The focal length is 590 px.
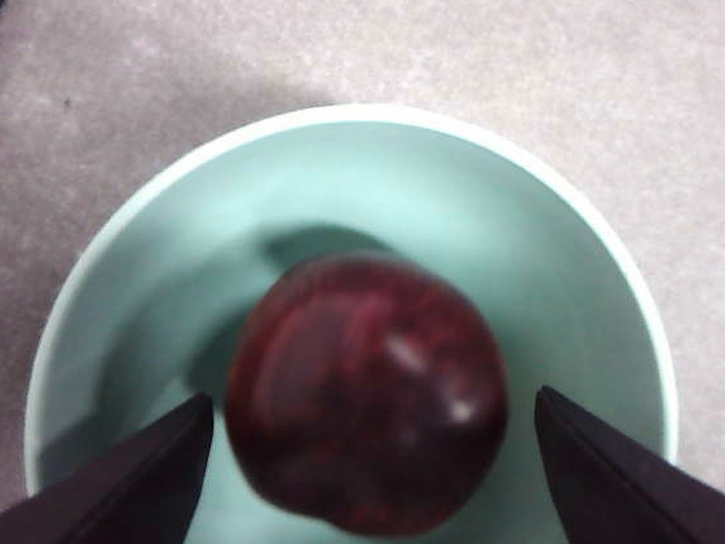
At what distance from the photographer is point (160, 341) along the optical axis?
0.138 metres

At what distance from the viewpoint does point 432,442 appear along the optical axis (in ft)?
0.349

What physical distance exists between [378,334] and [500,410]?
0.030 metres

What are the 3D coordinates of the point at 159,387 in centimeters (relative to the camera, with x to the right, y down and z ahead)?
(-4.8, 2.7, 14.2)

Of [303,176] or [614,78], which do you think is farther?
[614,78]

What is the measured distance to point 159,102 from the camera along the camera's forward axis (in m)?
0.166

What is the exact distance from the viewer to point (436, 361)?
109 millimetres

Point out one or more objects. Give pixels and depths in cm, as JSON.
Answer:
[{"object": "dark maroon plum", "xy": [367, 344], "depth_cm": 10.8}, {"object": "teal bowl", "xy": [341, 116], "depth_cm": 11.1}]

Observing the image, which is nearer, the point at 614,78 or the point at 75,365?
the point at 75,365

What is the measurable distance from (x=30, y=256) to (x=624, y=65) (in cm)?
18.0

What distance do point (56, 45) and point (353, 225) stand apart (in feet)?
0.318

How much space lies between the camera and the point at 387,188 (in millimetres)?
142

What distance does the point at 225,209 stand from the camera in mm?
132

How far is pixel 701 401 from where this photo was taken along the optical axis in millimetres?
174

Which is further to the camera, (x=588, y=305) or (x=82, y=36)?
(x=82, y=36)

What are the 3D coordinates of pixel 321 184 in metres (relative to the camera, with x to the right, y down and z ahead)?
(-0.010, -0.021, 0.139)

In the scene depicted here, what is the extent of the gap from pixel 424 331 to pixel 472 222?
4.2 cm

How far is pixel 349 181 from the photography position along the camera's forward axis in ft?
0.457
